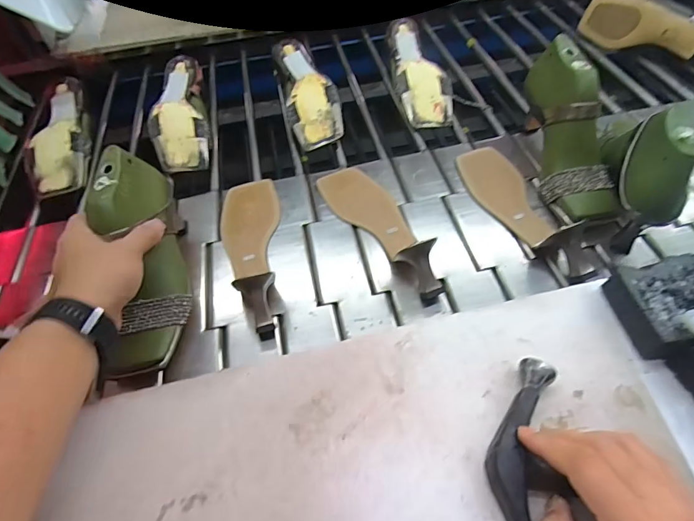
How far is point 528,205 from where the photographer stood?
0.53m

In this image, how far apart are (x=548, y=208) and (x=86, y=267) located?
0.52 meters

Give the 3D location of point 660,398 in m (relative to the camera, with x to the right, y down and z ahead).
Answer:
(0.256, 0.112, 0.333)

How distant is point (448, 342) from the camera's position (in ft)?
1.20

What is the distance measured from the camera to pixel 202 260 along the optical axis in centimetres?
50.9

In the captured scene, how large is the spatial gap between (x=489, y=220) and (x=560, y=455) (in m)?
0.32

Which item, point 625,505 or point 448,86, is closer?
point 625,505

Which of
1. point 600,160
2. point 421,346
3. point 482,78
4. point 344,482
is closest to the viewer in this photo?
point 344,482

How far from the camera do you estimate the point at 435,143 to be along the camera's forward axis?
3.208ft

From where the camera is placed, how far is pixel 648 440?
1.039 feet

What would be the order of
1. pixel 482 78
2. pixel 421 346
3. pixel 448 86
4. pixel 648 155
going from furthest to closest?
pixel 482 78 → pixel 448 86 → pixel 648 155 → pixel 421 346

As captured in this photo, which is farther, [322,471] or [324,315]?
[324,315]

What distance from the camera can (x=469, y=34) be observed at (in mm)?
826

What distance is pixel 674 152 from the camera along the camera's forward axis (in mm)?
394

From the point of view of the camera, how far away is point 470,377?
1.146ft

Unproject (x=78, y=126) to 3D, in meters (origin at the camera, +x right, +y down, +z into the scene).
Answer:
(-0.400, -0.200, 0.598)

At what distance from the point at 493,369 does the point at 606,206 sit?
0.28 metres

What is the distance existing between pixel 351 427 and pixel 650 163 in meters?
0.39

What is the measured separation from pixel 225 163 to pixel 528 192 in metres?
0.68

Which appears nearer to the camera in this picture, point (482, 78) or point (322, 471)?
point (322, 471)

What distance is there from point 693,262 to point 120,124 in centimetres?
91.5

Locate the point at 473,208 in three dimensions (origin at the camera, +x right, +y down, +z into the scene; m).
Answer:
(0.167, -0.069, 0.538)

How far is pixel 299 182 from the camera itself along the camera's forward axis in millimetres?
578
